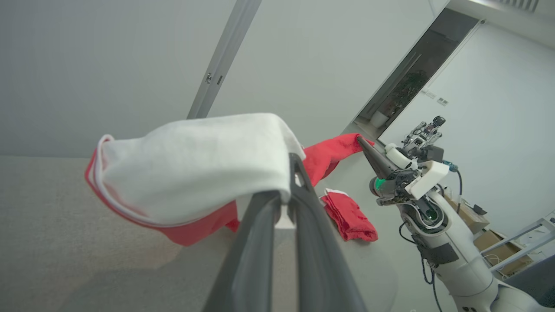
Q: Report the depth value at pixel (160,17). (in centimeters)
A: 51.3 cm
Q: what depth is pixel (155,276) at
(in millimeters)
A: 282 mm
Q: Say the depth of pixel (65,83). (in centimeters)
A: 49.3 cm
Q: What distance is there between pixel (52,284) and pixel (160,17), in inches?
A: 22.3 in
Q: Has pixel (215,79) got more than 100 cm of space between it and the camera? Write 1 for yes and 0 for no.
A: 0
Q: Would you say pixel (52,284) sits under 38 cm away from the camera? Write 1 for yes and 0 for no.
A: 1
